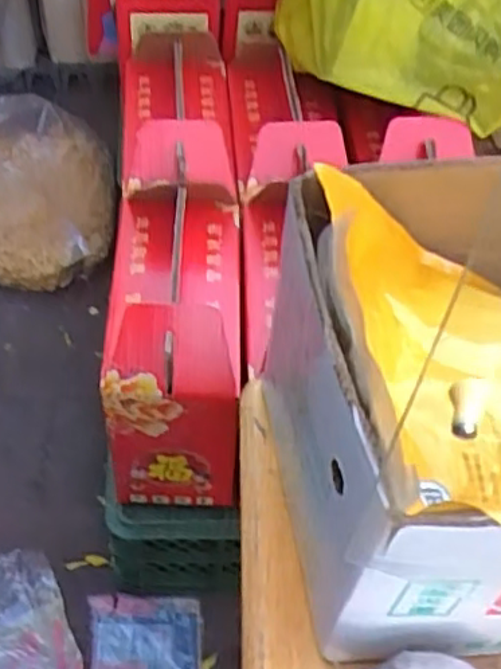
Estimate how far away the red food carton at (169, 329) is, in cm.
88.5
